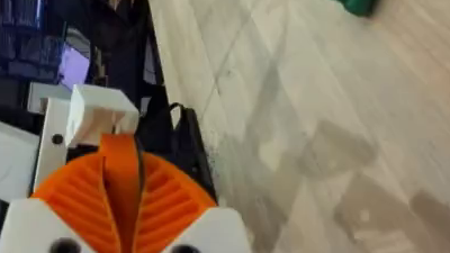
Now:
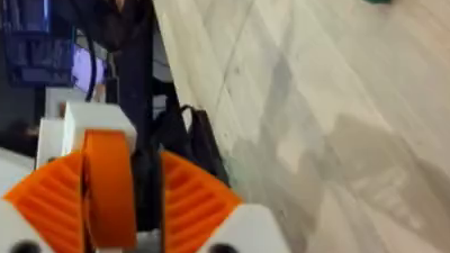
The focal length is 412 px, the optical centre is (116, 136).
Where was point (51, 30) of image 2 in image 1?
[42, 27]
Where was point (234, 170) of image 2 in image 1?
[217, 165]
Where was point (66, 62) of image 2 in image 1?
[54, 59]
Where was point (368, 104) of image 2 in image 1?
[346, 106]
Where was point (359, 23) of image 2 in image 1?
[343, 34]
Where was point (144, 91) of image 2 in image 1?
[135, 89]
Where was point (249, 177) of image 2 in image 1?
[232, 172]
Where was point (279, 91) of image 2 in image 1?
[266, 93]
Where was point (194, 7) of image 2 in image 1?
[190, 12]
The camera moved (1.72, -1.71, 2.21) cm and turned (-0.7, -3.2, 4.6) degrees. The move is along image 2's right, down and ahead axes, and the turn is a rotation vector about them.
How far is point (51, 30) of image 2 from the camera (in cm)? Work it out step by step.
Same point in image 1: (42, 27)
Lens distortion: small
With the camera's turn undone = (42, 27) rotated by (0.7, 3.2, -4.6) degrees = (57, 28)
Shift in x = 57 - 51 = 6 px, too small to triangulate
Depth: about 143.6 cm
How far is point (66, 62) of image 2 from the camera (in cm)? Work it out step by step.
Same point in image 1: (54, 59)
Lens distortion: small
With the camera's turn undone = (54, 59) rotated by (0.7, 3.2, -4.6) degrees = (71, 59)
Shift in x = 71 - 66 = 5 px, too small to triangulate
Depth: about 152.8 cm
